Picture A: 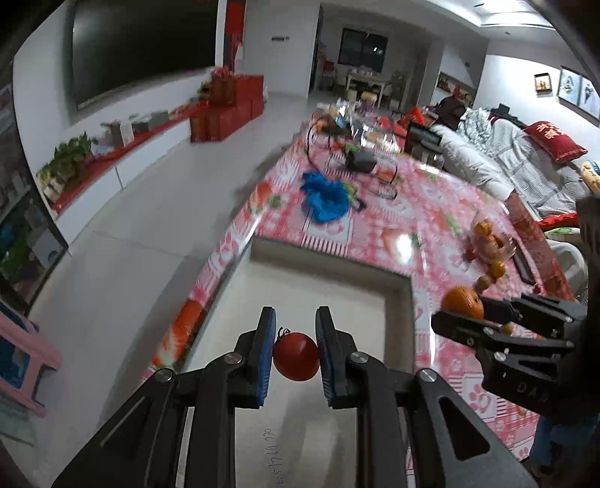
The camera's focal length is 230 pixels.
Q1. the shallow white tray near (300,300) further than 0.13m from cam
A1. yes

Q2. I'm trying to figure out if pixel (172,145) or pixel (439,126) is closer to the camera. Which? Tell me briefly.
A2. Should be pixel (172,145).

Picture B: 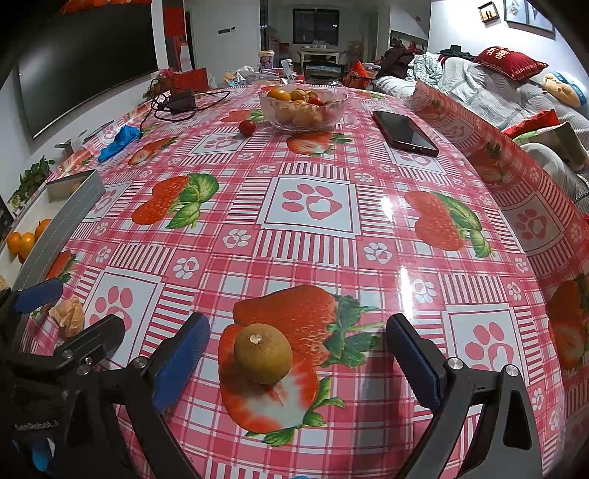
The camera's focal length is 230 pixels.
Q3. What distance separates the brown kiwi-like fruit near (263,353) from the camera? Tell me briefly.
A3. Looks like 0.08m.

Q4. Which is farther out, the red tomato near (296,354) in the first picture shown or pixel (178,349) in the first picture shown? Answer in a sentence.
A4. Pixel (178,349) in the first picture shown is farther.

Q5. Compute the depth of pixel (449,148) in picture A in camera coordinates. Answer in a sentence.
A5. Pixel (449,148) in picture A sits about 1.58m away.

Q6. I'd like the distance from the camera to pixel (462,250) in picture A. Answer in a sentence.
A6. I'd say 0.36m.

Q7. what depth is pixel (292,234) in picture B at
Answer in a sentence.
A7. The camera is 0.15m from pixel (292,234) in picture B.

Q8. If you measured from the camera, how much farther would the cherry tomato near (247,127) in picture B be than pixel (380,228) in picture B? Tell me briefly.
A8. 0.10m more distance.

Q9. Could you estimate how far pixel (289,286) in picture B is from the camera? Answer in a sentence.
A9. I'd estimate 0.13m.

